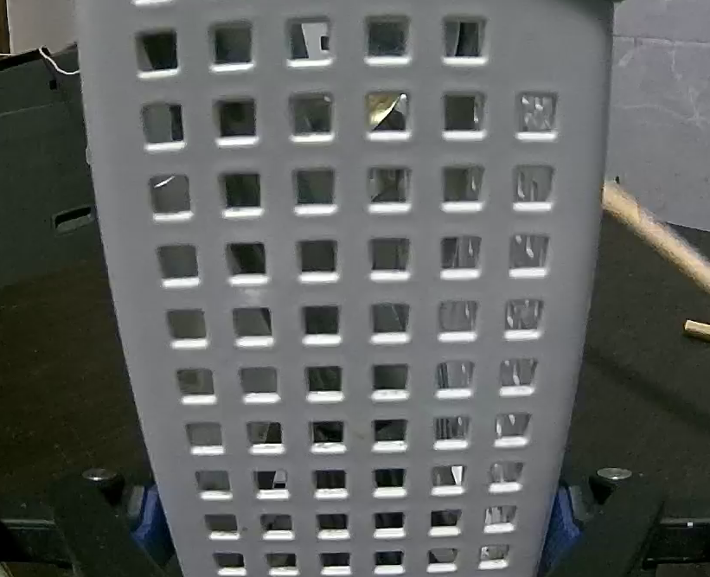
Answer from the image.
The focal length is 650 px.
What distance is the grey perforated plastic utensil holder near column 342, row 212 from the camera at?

8.1 centimeters.

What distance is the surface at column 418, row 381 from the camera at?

9.1 centimeters.

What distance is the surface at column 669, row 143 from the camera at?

44.8 centimeters.

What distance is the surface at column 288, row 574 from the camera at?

10.6 centimeters.

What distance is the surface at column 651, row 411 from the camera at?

22.9 centimeters.

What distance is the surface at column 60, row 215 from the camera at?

100.5 centimeters.

